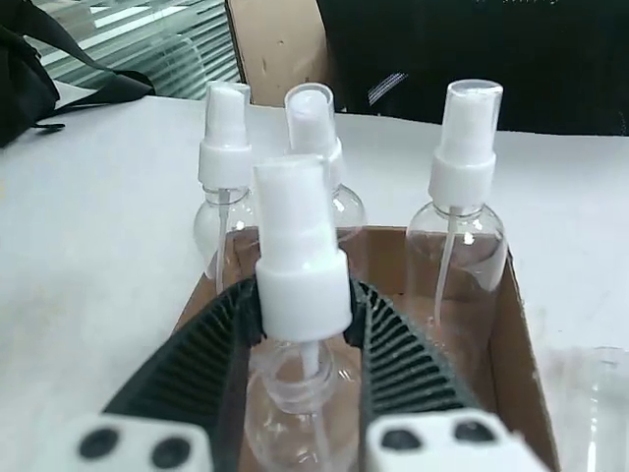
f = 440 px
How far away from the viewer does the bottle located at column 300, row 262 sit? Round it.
12 cm
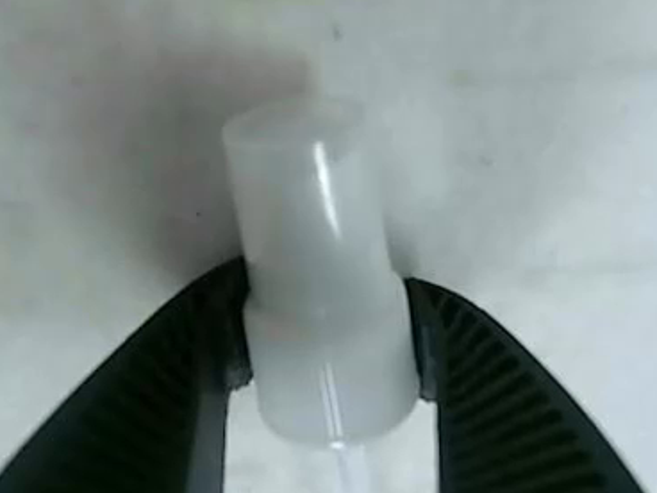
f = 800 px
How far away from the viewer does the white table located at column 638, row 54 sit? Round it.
13 cm
